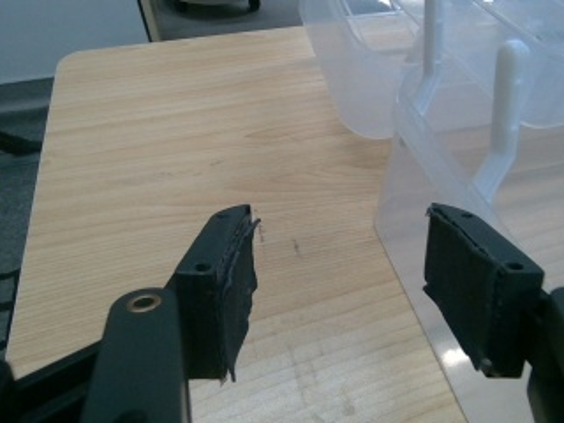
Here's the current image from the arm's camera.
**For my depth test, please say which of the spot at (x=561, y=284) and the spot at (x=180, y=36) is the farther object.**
spot at (x=180, y=36)

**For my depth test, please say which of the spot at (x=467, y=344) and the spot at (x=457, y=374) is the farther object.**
spot at (x=457, y=374)

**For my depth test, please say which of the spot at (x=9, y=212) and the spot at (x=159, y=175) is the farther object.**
spot at (x=9, y=212)

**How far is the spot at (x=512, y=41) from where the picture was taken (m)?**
0.129

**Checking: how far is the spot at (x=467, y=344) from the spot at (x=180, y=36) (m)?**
1.776

